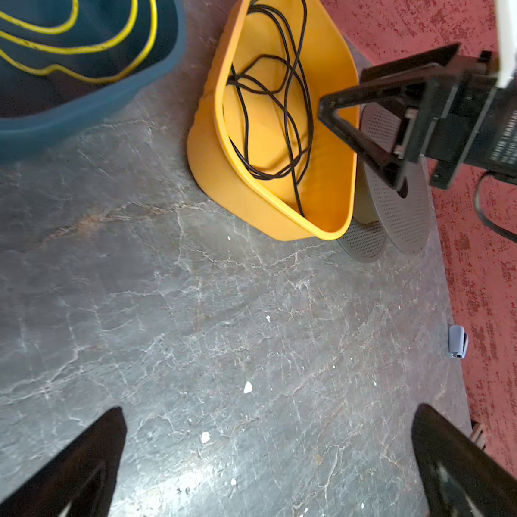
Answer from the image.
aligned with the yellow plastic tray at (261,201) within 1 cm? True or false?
False

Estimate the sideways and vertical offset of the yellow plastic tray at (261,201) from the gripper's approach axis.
0.3 cm to the left, 2.5 cm up

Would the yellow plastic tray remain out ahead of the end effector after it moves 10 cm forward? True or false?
True

